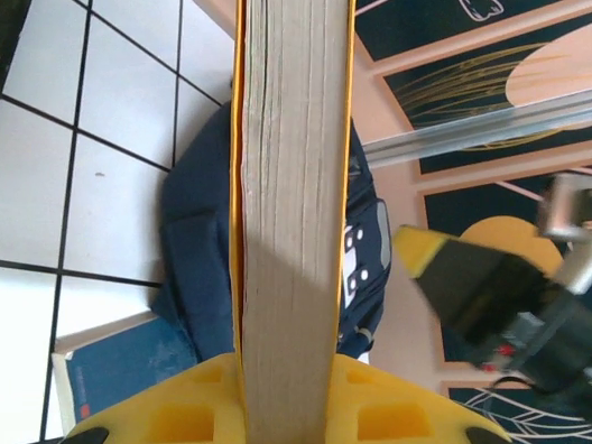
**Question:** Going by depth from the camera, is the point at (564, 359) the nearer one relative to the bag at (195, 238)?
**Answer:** yep

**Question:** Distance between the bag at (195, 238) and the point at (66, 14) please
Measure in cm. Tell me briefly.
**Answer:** Around 18.7 centimetres.

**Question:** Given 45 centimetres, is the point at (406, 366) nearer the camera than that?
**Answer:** nope

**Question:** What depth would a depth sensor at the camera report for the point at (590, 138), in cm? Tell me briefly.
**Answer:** 76.7 centimetres or so.

